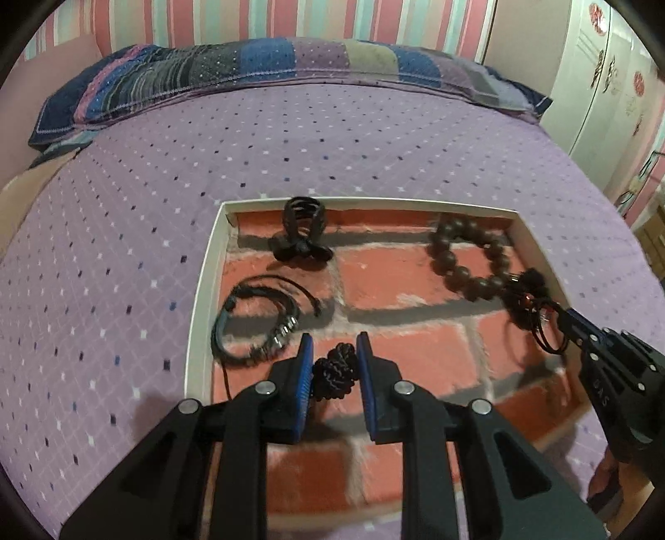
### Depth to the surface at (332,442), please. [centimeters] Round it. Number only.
14

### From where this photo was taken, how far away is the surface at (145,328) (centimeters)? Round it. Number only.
17

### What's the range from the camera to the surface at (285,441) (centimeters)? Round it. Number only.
6

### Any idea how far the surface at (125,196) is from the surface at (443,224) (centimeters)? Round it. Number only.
42

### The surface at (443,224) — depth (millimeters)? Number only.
238

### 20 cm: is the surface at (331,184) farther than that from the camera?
yep

